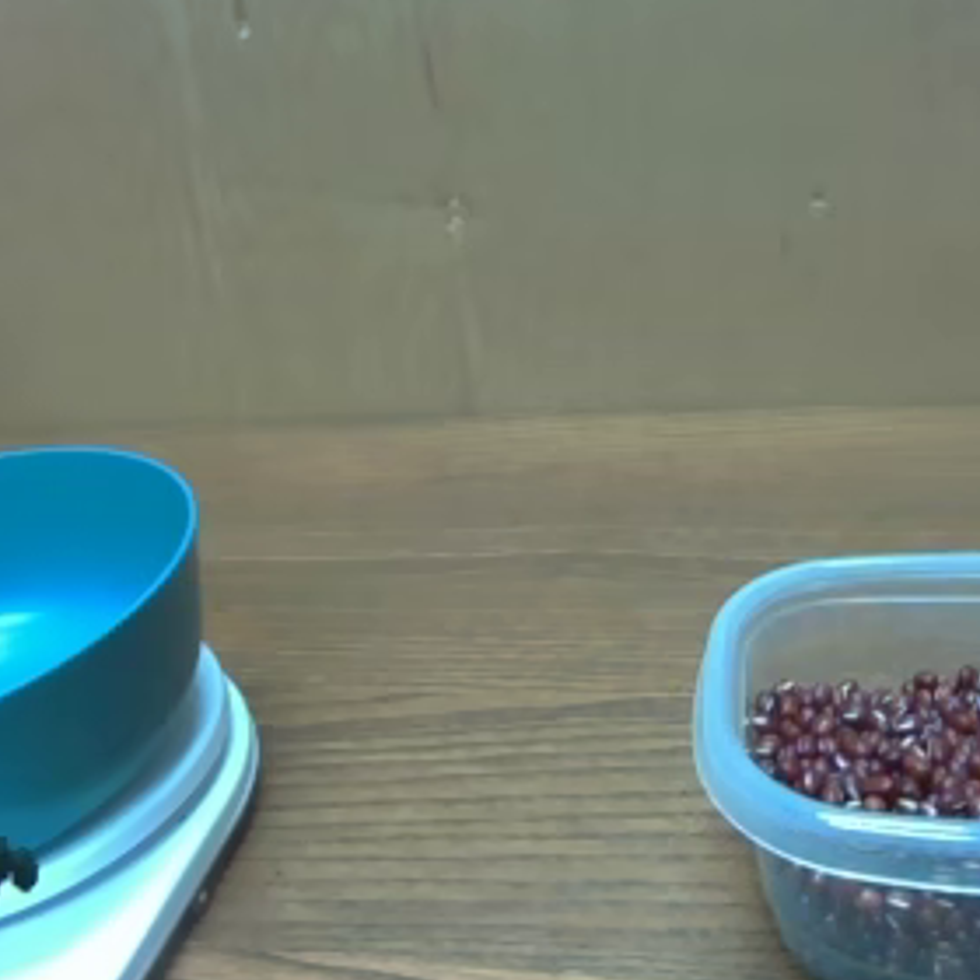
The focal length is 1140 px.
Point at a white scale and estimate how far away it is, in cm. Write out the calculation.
Location: (85, 929)
Endpoints: (50, 847), (177, 933)
Span in the image = √((177 − 50)² + (933 − 847)²) = 153 px
True span ≈ 4.3 cm
Distance from the camera = focal length × true span ÷ span in the image = 1140 × 4.3 ÷ 153 = 32.0 cm
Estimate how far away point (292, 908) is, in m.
0.335
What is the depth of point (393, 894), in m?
0.337
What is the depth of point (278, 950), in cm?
32.1
